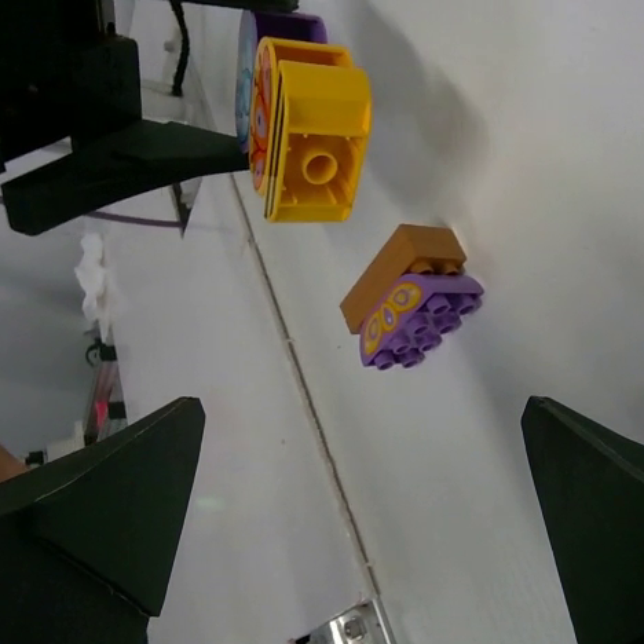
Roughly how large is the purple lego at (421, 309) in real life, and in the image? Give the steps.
Real size ≈ 6.1 cm
Edges: (367, 365), (456, 275)
Size in the image = √((456 − 367)² + (365 − 275)²) = 127 px
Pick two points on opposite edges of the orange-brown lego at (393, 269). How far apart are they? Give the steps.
Real size ≈ 6.5 cm
Edges: (343, 300), (453, 234)
Size in the image = √((453 − 343)² + (300 − 234)²) = 128 px
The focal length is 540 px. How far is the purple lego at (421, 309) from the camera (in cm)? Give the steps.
Distance from the camera = focal length × real size / size in the image = 540 × 6.1 / 127 = 25.9 cm
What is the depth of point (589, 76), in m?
0.197
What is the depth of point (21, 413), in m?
1.374
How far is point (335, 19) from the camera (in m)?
0.342
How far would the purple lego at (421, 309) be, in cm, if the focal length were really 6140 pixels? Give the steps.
Distance from the camera = focal length × real size / size in the image = 6140 × 6.1 / 127 = 294.9 cm
